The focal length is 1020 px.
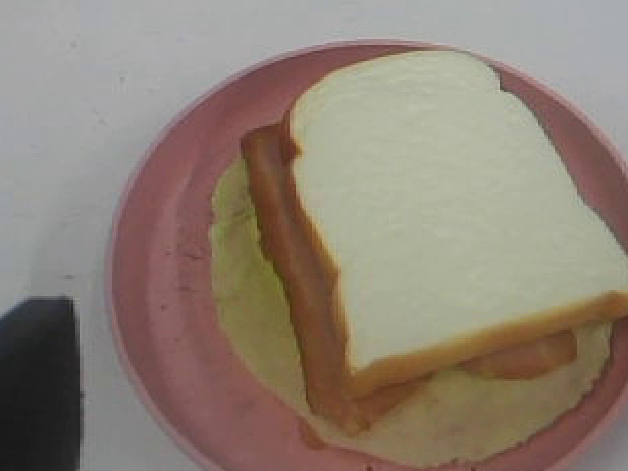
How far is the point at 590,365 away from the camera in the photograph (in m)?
0.374

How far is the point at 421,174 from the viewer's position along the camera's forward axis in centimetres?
38.3

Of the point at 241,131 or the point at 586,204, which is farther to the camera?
the point at 241,131

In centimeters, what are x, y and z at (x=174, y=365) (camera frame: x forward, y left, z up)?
(39.1, 5.1, -4.7)

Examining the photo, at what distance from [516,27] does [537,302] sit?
0.193m

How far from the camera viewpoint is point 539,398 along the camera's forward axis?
37.0 cm

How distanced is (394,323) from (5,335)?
0.249 m

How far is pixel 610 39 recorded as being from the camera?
490mm

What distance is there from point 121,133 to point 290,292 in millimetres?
135

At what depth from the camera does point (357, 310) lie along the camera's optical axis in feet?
1.154

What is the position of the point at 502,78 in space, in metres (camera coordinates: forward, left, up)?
(0.437, -0.082, 0.068)

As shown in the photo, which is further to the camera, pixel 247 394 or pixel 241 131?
pixel 241 131

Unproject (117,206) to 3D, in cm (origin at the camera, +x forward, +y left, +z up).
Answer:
(44.3, 8.4, 1.3)

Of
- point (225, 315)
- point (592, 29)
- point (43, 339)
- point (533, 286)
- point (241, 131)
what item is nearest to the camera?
point (43, 339)

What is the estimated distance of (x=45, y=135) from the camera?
1.530 feet

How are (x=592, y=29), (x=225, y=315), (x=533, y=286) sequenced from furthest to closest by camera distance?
(x=592, y=29) > (x=225, y=315) > (x=533, y=286)

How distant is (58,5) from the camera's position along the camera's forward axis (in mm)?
513

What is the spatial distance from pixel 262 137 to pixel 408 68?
0.067 meters

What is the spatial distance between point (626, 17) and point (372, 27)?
130mm

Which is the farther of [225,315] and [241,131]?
[241,131]

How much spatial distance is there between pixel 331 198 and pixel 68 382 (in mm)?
261

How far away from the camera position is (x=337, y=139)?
393 millimetres

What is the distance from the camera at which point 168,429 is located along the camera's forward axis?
0.363 m
